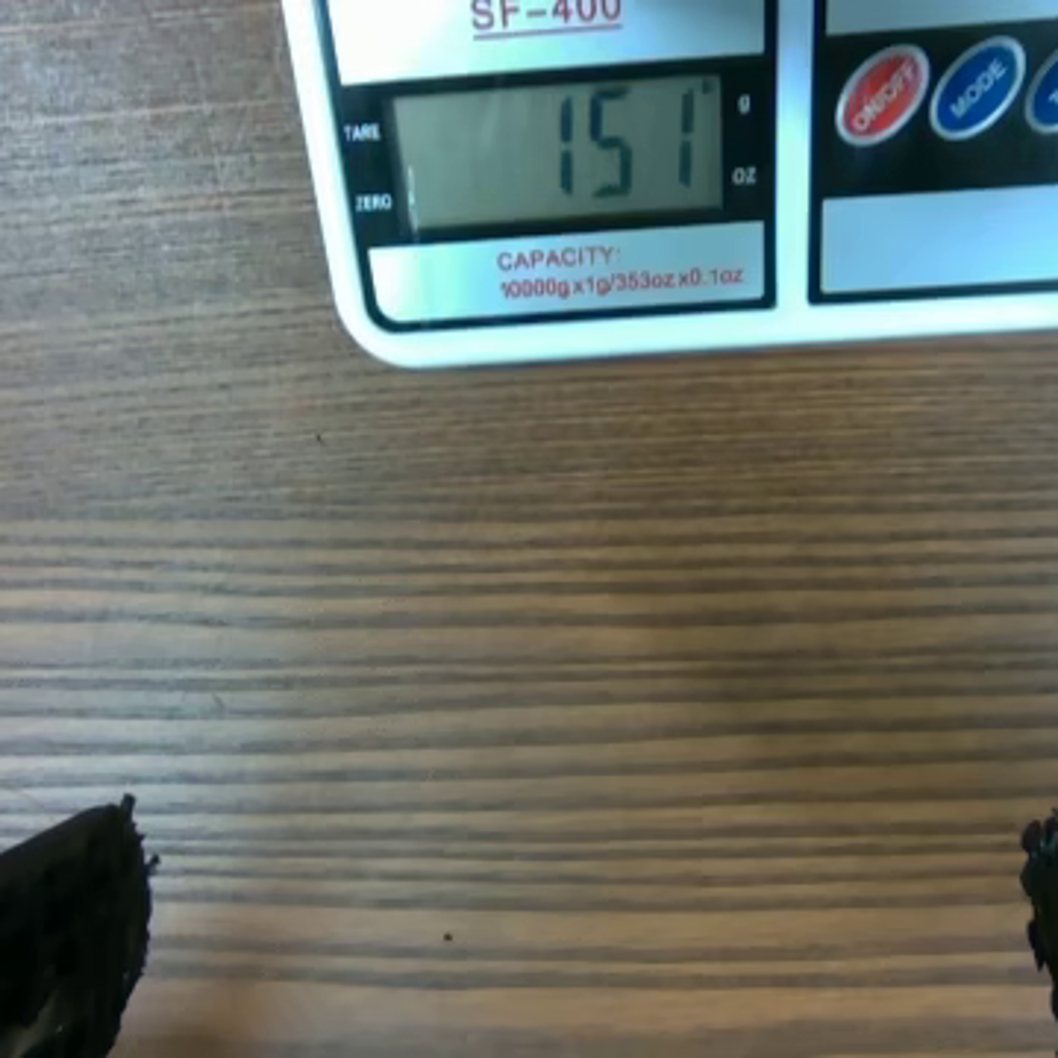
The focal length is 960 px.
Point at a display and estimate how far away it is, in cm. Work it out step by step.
Position in the image: (521, 157)
Opposite edges: (402, 164), (722, 141)
Size in pixels = √((722 − 402)² + (164 − 141)²) = 321 px
Actual size ≈ 5.0 cm
Depth = focal length × actual size / size in pixels = 960 × 5.0 / 321 = 15.0 cm
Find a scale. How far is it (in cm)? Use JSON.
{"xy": [630, 177], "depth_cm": 15.1}
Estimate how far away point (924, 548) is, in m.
0.19
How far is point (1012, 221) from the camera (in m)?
0.15
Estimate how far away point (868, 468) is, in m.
0.18
